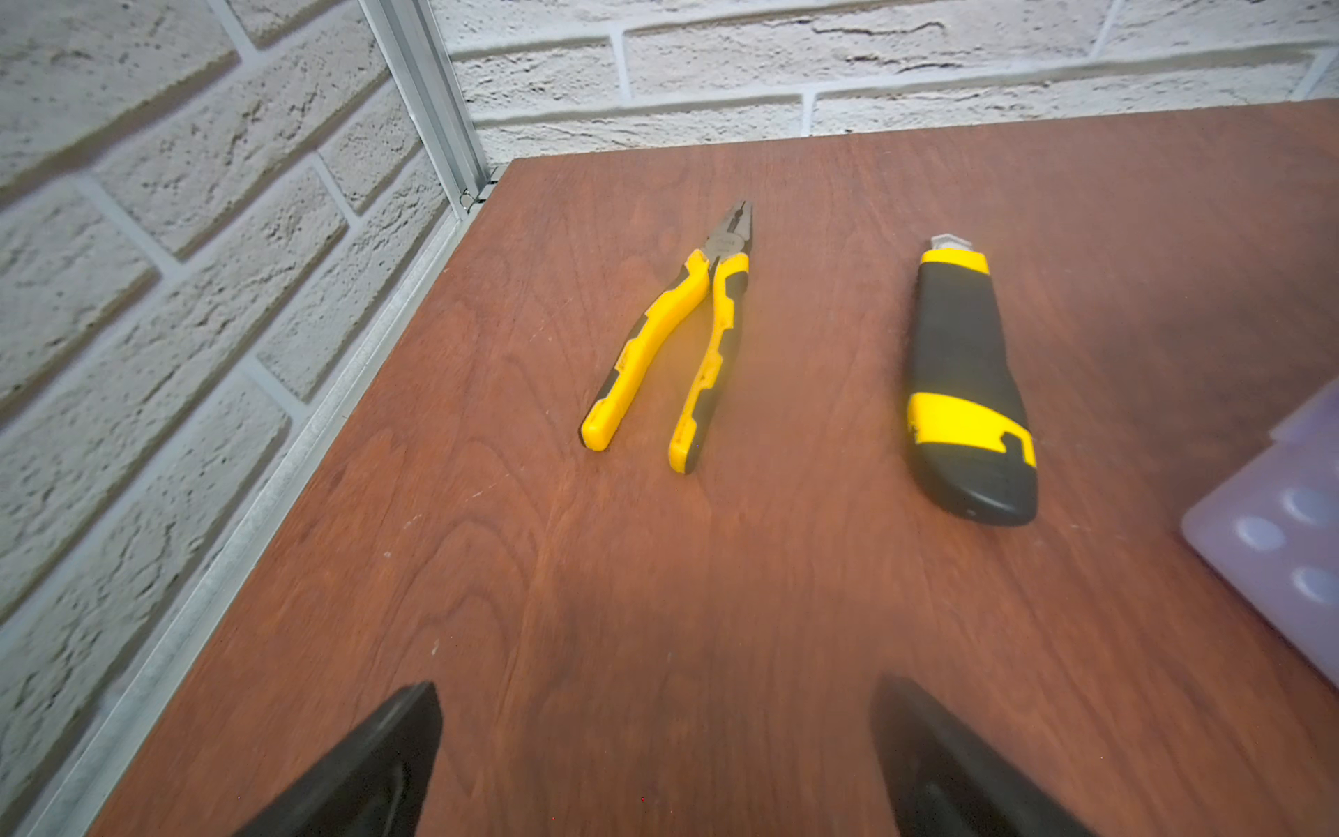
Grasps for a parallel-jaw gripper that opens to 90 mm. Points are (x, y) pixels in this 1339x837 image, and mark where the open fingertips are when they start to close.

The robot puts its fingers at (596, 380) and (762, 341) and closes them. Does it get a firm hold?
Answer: Yes

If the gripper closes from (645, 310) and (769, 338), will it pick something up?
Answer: Yes

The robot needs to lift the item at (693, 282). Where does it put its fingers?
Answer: [[626, 321], [777, 351]]

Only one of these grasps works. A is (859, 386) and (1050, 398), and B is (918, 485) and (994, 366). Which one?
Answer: A

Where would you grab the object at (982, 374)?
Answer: [[877, 345], [1024, 358]]

